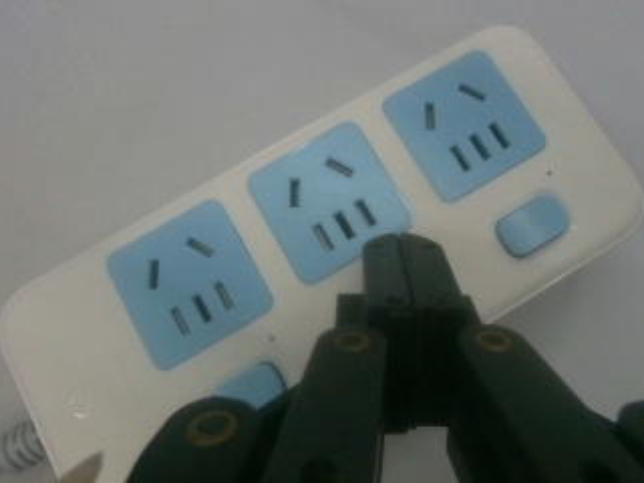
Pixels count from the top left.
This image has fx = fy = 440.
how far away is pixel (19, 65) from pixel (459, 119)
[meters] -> Approx. 0.158 m
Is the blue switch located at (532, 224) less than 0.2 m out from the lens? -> Yes
